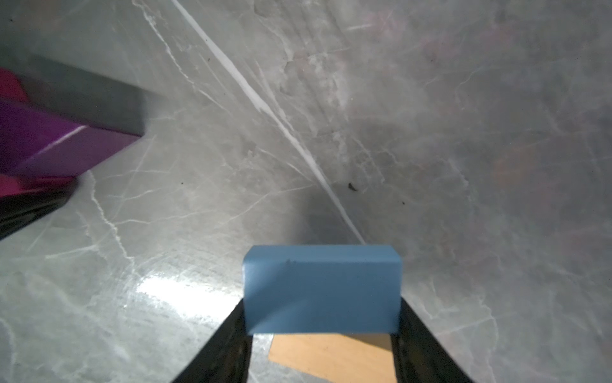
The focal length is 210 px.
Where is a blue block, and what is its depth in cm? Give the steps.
Location: (313, 289)
Edge pixels: (244, 290), (400, 288)
Span in the image = sqrt((400 - 244)^2 + (290 - 288)^2) = 156 px
Physical span: about 5.7 cm
Depth = focal length * physical span / span in the image = 210 * 5.7 / 156 = 7.7 cm
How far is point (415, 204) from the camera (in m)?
0.124
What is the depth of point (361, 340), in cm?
11.1
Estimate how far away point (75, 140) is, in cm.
9.3
